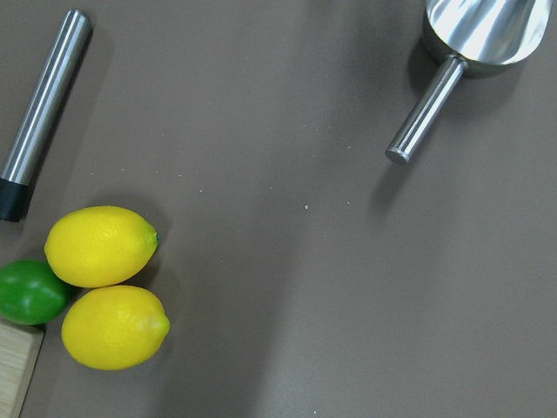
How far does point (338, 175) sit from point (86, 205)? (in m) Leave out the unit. 0.237
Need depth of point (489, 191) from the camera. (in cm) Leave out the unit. 34.8
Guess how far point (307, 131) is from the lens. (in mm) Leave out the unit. 366
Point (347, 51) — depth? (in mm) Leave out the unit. 369
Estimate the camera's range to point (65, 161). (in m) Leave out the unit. 0.384
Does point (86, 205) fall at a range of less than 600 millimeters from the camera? Yes
